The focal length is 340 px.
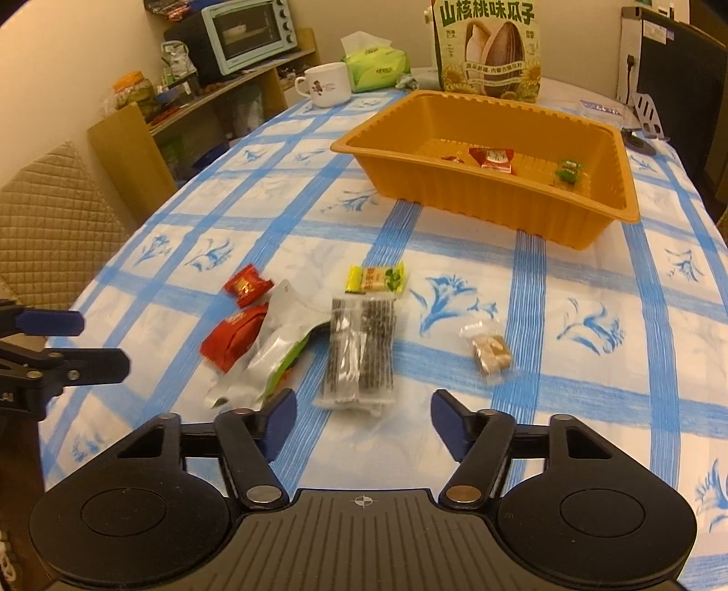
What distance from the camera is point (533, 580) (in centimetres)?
3.4

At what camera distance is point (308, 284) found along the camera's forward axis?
0.907ft

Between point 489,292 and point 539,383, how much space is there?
0.260 ft

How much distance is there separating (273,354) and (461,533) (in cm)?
18.2

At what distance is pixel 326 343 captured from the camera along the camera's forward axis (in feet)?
0.78

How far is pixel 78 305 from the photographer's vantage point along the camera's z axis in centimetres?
33.8

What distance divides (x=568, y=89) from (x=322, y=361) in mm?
827

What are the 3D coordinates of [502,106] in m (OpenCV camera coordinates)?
(0.170, -0.257, 0.337)

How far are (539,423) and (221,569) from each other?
0.623 feet

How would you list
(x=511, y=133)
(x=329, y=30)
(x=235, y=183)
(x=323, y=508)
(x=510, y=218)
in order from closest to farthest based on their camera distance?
(x=323, y=508)
(x=510, y=218)
(x=511, y=133)
(x=235, y=183)
(x=329, y=30)

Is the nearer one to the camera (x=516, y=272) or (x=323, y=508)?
(x=323, y=508)

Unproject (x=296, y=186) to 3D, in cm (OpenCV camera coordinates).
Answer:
(-8.1, -15.5, 38.6)

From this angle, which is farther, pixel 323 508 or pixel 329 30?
pixel 329 30

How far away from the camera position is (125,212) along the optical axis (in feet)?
3.29

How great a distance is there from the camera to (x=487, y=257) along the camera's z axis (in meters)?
0.26

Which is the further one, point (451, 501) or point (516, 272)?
point (516, 272)

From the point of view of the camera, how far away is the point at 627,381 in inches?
6.95

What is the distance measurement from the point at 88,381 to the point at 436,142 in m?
0.45

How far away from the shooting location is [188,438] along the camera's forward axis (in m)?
0.08

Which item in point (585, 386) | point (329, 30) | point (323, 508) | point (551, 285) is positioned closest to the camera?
point (323, 508)

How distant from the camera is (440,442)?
0.18m

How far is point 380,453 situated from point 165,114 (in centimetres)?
109.1

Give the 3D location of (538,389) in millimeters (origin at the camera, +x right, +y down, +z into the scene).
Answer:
(109, 47, 189)
